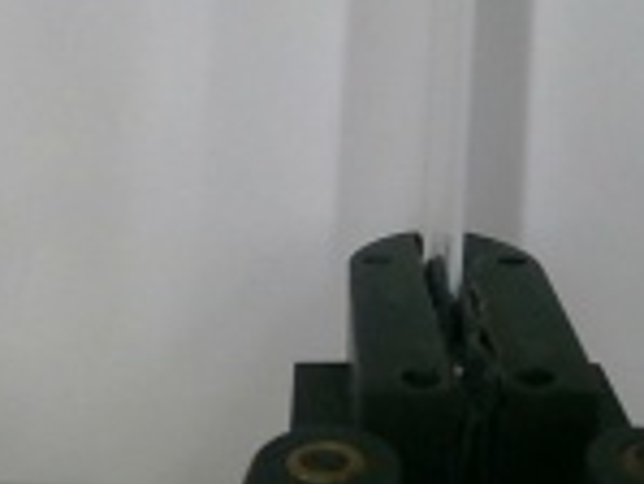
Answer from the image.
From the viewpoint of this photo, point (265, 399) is 18.2 centimetres away.
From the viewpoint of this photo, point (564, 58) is 18.7 centimetres away.
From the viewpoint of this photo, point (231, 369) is 18.3 centimetres away.
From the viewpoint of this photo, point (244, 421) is 18.2 centimetres away.
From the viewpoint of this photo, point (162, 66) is 18.9 centimetres away.
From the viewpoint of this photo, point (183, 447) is 18.2 centimetres away.
